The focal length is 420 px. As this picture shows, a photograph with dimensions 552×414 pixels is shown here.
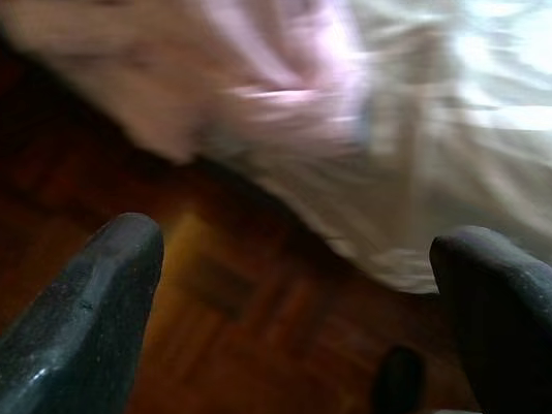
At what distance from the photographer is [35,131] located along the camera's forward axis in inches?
33.99

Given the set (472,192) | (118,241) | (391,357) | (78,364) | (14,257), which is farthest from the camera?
(14,257)

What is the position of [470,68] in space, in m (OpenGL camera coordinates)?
(0.139, 0.099, -0.301)

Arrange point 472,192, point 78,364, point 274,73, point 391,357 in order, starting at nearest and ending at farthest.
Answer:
point 78,364, point 274,73, point 472,192, point 391,357

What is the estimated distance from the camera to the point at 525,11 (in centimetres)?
31.0

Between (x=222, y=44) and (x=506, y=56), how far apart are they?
0.664 ft

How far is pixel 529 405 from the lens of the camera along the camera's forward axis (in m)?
0.065

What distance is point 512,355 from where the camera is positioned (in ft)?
0.227

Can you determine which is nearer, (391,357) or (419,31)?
(419,31)

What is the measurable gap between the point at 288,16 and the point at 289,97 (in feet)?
0.189

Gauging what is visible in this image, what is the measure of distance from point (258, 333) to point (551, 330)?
66.6cm

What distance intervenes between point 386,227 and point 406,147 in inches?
4.78

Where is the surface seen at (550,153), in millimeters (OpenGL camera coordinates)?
(197, 39, -302)

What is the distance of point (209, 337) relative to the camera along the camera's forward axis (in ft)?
2.277

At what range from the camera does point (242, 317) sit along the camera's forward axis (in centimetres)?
70.4

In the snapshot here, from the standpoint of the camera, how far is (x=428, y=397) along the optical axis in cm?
66.6

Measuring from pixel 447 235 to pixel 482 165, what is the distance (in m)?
0.245

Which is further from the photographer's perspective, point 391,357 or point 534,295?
point 391,357

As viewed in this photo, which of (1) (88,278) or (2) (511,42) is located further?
(2) (511,42)

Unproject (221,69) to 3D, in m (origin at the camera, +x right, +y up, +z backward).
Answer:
(-0.039, 0.097, -0.297)

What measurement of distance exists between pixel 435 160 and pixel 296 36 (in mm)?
139

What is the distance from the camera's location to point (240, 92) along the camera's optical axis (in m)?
0.303

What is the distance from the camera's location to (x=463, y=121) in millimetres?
304
